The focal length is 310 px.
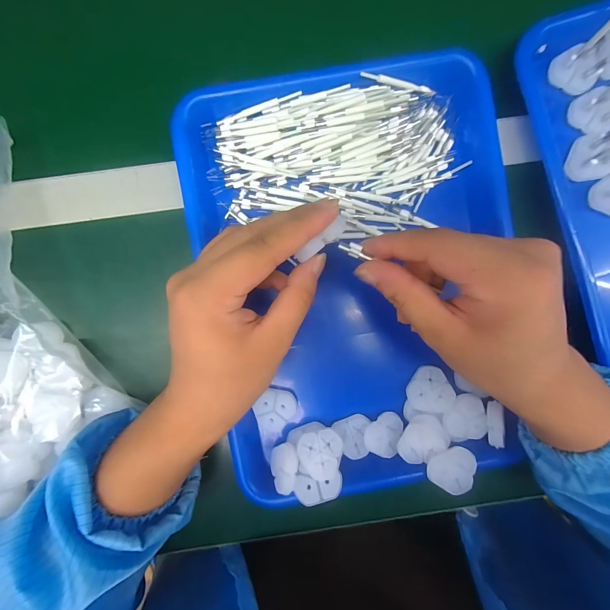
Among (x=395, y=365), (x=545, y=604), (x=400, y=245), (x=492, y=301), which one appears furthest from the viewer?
(x=395, y=365)

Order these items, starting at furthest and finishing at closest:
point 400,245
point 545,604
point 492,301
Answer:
point 545,604, point 400,245, point 492,301

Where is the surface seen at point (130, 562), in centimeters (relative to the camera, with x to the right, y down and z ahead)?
(-11.1, 16.5, 19.6)

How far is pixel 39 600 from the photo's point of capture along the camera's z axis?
173 mm

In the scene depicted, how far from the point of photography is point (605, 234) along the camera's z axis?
26.3cm

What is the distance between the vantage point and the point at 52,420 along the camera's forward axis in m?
0.237

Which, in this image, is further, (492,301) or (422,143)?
(422,143)

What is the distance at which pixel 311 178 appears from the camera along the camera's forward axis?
250 millimetres

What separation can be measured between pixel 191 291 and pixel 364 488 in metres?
0.221

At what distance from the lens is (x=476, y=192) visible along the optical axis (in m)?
0.256

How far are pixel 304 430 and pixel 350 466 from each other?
0.054 metres

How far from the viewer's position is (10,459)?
233mm

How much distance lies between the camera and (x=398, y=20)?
0.639 metres

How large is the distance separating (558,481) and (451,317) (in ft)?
0.486

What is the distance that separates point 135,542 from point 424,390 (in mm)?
227

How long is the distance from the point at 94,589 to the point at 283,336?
0.588 ft

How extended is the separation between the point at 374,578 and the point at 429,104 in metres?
0.424

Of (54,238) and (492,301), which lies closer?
(492,301)

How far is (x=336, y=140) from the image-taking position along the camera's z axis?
240mm

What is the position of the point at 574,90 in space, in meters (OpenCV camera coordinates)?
(0.224, -0.178, 0.255)

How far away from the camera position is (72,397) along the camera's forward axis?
0.243 meters

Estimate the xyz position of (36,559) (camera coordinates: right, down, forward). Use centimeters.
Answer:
(-16.0, 15.1, 18.2)
